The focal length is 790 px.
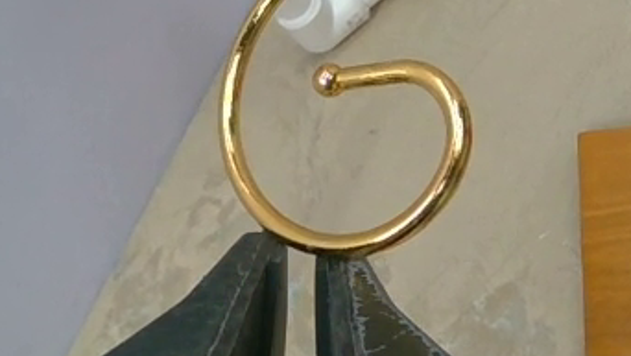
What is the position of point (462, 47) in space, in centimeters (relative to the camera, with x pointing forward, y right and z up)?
(49.6, 9.3, 8.3)

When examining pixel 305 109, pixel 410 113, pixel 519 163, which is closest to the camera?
pixel 519 163

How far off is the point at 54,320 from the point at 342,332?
49.9cm

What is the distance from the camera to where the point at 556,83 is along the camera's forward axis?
460 mm

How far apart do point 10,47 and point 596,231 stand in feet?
1.120

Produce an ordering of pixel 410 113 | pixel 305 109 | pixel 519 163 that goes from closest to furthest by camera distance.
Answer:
pixel 519 163 < pixel 410 113 < pixel 305 109

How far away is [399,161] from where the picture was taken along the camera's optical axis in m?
0.494

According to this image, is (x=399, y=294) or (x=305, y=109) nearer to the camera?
(x=399, y=294)

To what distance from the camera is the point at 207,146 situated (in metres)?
0.568

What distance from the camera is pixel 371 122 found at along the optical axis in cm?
51.1

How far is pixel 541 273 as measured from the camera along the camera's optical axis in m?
0.433

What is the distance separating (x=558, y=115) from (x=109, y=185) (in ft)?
0.981

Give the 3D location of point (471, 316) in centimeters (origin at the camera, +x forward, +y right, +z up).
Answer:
(44.5, 8.7, -7.6)

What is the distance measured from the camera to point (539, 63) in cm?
46.9

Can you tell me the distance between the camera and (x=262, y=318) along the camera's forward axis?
11.1cm

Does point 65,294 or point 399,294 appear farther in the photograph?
point 65,294

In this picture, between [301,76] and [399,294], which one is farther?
[301,76]

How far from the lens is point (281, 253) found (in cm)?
12.9

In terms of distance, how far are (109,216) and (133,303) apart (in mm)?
62

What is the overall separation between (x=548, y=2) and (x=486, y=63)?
0.054 m

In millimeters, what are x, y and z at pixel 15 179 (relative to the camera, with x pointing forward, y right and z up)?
(492, -183, 0)

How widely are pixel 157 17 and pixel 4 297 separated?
0.674 feet

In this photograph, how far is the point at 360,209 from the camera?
497mm
